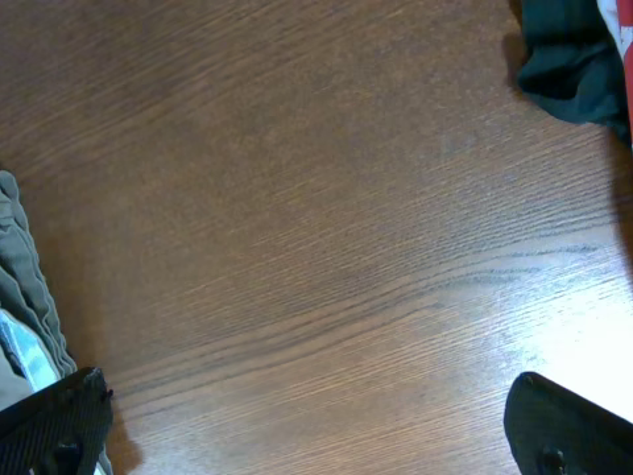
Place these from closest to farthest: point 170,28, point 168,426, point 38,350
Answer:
point 170,28, point 38,350, point 168,426

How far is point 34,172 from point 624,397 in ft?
1.327

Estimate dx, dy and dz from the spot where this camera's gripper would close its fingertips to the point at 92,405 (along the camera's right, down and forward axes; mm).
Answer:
(-44, 0, -8)

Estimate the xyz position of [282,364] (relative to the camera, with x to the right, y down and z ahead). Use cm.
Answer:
(-2.2, 8.5, 28.5)

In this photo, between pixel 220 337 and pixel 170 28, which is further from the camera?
pixel 220 337

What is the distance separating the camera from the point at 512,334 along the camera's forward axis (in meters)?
0.272

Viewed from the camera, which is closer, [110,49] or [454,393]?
[110,49]

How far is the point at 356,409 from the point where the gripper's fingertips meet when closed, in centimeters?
21.3

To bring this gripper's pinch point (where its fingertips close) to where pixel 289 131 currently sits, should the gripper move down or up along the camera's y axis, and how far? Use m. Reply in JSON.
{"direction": "up", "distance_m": 0.098}

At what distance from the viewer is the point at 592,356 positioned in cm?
27.2

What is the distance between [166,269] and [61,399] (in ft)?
0.678

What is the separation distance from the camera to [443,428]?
11.35 inches

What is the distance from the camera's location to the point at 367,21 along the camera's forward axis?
0.785ft

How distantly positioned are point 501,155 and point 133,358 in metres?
0.271

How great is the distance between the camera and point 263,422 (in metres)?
0.295

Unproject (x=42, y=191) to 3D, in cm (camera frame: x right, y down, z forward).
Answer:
(-17.7, -2.9, 27.1)

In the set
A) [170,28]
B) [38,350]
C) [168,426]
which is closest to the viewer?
[170,28]

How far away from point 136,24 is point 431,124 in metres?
0.182

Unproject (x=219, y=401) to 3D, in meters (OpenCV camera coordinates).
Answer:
(-0.067, 0.113, 0.294)

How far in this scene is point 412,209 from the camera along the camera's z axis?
0.259 meters

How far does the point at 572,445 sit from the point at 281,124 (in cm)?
21.7

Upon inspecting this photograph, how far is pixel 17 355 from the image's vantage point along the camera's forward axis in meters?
0.276

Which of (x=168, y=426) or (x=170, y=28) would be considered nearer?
(x=170, y=28)

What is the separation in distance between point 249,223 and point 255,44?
10.5 centimetres

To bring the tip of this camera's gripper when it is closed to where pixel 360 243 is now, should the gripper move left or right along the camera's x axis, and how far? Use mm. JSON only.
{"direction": "right", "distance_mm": 29}

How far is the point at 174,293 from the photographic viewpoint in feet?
0.917

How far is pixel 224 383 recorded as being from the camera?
291mm
